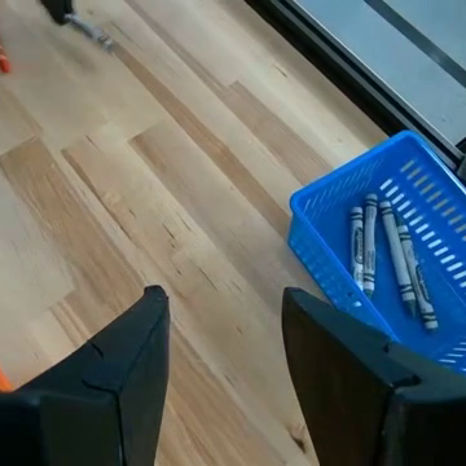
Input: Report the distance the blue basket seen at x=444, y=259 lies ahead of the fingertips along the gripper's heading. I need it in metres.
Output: 0.186 m
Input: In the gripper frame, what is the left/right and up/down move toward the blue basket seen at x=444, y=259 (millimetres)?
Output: Right 175 mm, then down 71 mm
